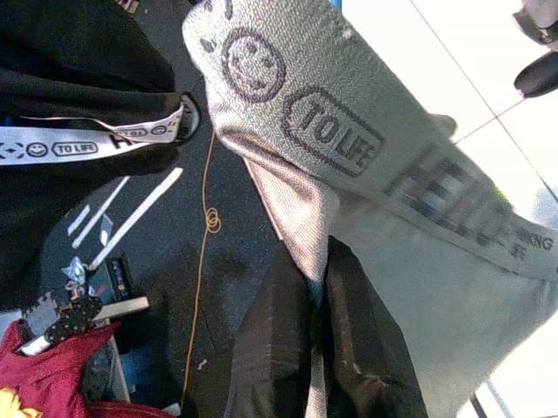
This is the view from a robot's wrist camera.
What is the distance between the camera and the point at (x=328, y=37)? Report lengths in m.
0.072 m.
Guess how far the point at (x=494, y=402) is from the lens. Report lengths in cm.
70.3 cm.
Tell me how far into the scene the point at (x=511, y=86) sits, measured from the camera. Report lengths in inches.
27.2 in.
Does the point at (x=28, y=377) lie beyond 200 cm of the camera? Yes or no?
No.
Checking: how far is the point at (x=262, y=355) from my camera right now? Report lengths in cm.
6.1 cm.
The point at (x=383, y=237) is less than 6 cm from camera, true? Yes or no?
No.
